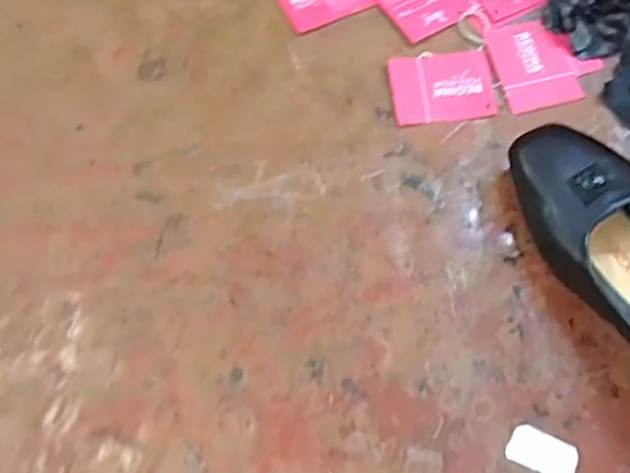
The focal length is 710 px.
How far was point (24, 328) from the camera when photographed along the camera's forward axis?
478 mm

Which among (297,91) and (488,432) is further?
(297,91)

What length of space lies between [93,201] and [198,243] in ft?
0.27

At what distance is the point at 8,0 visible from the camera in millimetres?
579

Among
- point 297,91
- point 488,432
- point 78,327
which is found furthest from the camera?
point 297,91

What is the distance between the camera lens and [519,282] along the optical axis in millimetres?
453

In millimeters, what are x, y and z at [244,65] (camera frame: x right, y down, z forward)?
(-53, -128, 530)

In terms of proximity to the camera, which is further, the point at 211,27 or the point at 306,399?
the point at 211,27

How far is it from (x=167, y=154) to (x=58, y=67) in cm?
11.6

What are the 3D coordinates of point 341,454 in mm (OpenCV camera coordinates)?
(16, 128, 427)

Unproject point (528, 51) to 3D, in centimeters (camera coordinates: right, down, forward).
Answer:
(16.0, -13.8, 51.4)

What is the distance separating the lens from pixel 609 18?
50.4cm

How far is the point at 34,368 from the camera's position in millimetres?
468

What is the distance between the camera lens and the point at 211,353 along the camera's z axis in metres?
0.45

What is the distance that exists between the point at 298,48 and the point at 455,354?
0.838 ft

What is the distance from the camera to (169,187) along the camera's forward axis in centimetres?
49.9

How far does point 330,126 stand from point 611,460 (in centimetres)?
28.4

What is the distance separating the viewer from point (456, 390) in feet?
1.42

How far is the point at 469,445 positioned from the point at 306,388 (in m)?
0.10

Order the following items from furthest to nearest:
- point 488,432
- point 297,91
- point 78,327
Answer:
point 297,91, point 78,327, point 488,432

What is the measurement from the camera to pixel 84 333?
47.0cm

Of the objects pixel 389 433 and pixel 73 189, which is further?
pixel 73 189

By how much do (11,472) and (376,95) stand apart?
1.114ft
